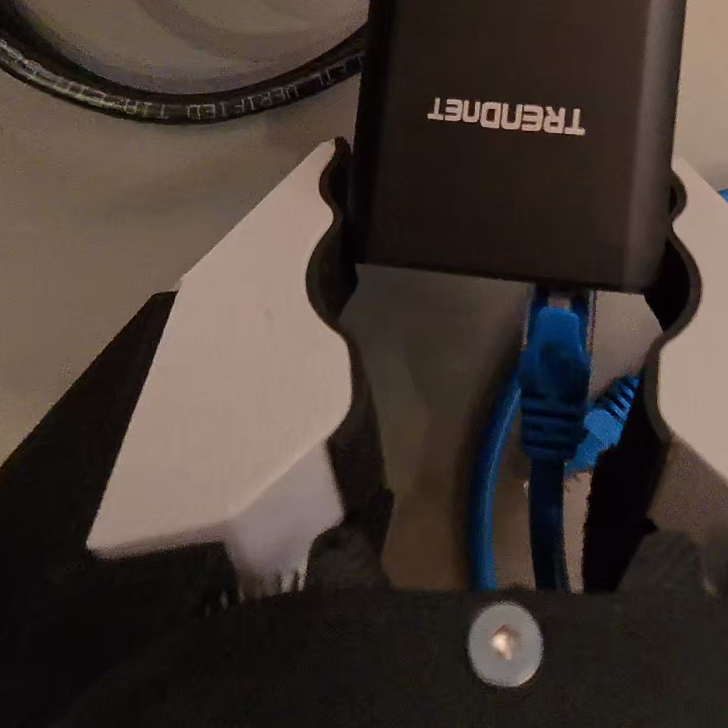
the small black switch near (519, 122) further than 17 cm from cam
No
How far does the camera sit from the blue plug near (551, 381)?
9.9 cm
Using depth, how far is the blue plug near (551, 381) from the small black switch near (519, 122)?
4.1 cm
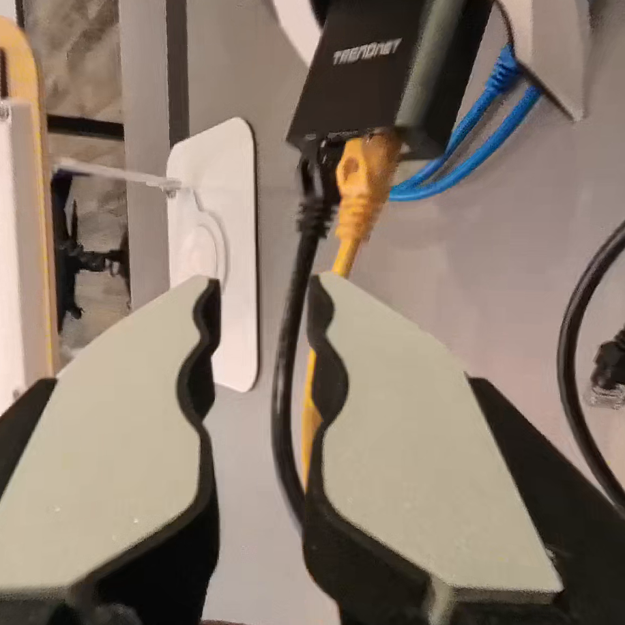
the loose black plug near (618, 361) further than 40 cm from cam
No
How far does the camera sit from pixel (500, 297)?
27.2 cm
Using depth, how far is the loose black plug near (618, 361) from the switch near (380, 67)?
14.2 cm
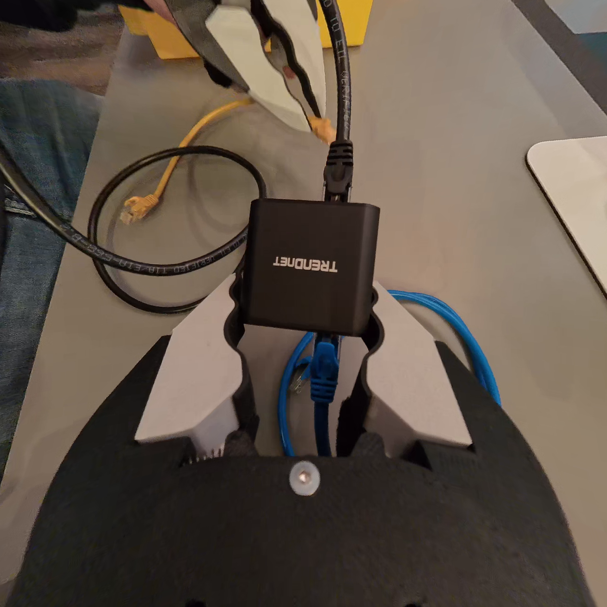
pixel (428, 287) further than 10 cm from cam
Yes
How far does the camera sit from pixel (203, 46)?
16.7 cm
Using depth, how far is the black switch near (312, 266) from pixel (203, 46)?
18.3 cm
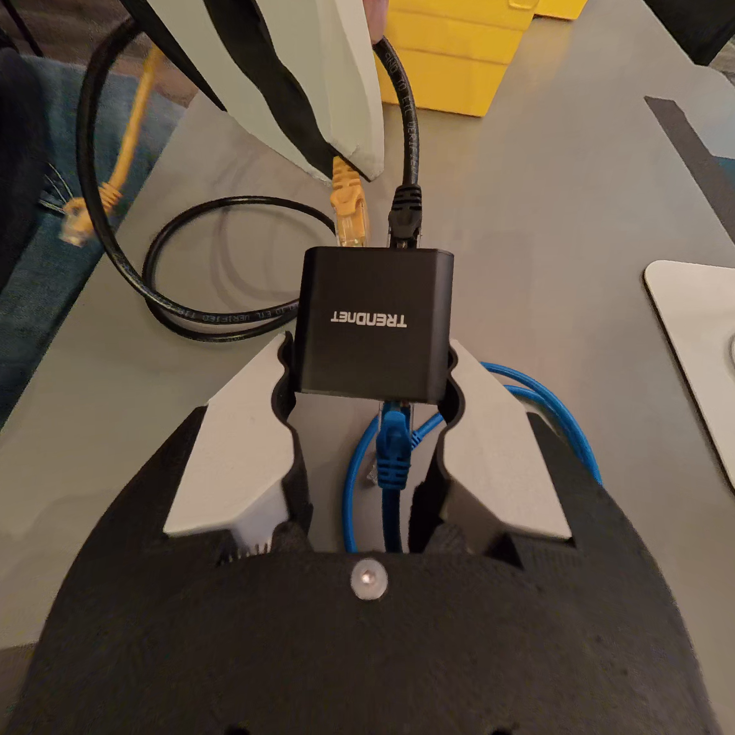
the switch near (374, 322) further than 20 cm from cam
No
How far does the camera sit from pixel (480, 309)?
24.8 cm
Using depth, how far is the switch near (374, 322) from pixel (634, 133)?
53.2 cm
